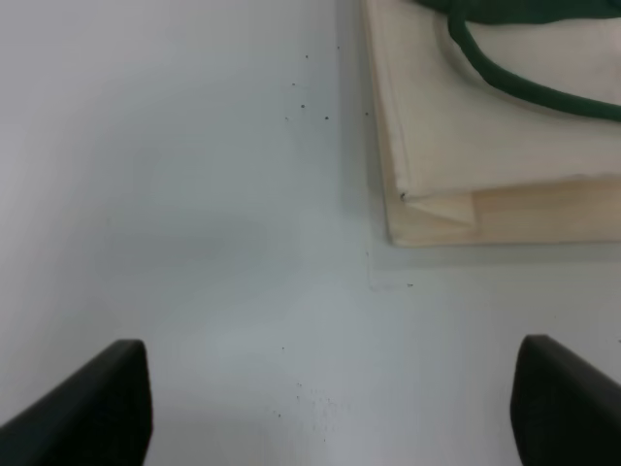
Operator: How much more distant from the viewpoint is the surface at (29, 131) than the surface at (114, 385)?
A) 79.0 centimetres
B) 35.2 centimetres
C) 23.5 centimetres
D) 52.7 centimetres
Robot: B) 35.2 centimetres
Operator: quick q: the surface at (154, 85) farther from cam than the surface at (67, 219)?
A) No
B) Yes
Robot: B) Yes
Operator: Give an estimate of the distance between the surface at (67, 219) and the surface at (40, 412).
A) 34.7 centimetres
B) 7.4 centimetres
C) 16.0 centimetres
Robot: A) 34.7 centimetres
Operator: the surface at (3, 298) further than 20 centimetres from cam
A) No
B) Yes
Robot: B) Yes
